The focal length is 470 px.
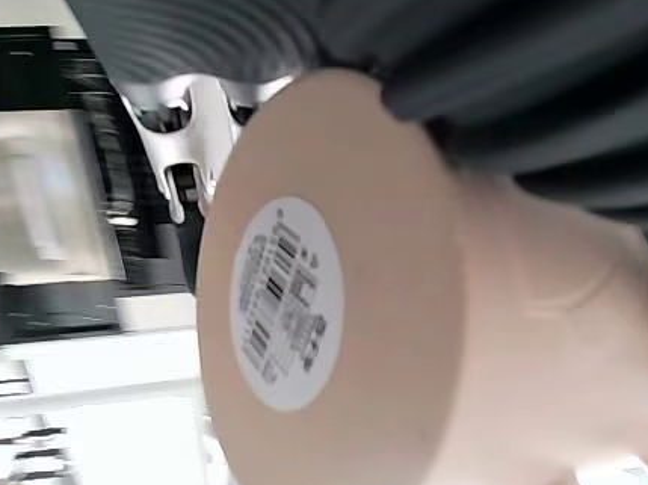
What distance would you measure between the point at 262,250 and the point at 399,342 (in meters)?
0.035

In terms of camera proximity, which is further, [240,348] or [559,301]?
[240,348]

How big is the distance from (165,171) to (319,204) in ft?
0.245

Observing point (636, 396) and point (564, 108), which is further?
point (636, 396)

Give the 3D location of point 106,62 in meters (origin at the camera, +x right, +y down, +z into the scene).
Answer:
(-0.041, -0.034, 0.096)

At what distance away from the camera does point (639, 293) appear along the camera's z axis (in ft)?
0.238

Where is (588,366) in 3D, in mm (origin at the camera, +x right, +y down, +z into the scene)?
(40, 19, 69)

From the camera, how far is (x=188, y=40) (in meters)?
0.085

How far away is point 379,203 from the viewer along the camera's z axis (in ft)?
0.225

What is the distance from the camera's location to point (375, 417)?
0.069 meters

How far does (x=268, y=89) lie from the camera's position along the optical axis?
0.095 m

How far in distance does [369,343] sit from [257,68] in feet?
0.173

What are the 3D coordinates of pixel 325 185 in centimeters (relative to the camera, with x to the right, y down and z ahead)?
(0.0, -0.9, 7.6)

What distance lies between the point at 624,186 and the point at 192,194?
0.113m

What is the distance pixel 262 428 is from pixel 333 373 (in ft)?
0.085

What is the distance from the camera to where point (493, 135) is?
0.204 feet

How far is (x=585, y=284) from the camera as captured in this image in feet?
0.222

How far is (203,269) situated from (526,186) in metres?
0.075

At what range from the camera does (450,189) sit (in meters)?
0.062

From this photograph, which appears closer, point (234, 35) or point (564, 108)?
point (564, 108)

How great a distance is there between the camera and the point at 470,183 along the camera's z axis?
64mm
